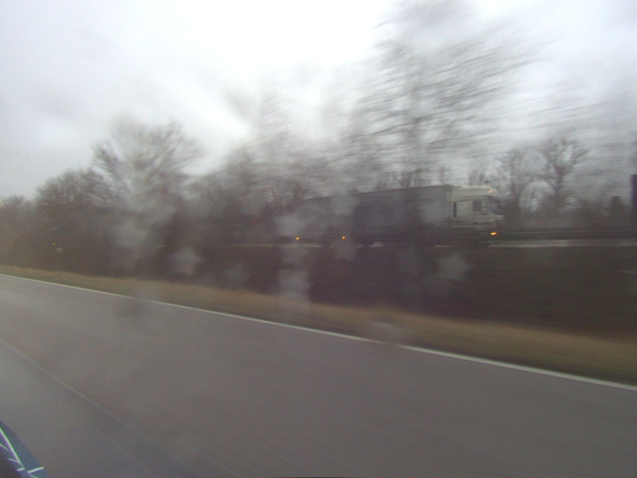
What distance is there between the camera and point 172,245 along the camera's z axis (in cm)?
2168

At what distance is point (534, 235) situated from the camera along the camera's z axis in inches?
385

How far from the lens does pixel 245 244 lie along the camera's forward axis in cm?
1441

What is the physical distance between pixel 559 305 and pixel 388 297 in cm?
404

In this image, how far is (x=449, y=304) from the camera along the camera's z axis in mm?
10071

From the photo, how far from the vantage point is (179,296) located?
11559 mm

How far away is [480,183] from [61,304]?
1146 centimetres

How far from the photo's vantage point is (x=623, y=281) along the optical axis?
845 cm

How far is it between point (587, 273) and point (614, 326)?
1.29m

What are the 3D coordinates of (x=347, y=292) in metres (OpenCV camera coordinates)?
(0.92, 1.65, 12.58)

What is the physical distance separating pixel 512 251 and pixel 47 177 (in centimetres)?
4943

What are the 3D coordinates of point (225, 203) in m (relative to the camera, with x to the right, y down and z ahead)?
(-3.73, -1.36, 15.82)

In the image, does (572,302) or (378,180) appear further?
(378,180)

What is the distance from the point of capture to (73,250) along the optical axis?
90.1 feet

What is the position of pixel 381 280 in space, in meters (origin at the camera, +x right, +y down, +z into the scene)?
(1.80, 1.14, 11.37)

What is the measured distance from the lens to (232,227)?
1529 centimetres

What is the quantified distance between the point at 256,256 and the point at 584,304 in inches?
428

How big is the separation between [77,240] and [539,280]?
29270mm

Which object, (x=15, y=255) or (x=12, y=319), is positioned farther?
(x=15, y=255)

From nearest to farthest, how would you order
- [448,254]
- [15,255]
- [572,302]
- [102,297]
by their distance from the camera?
[572,302] < [448,254] < [102,297] < [15,255]

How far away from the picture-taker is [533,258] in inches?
381

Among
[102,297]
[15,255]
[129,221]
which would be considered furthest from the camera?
[15,255]

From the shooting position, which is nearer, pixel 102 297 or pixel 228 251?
pixel 102 297
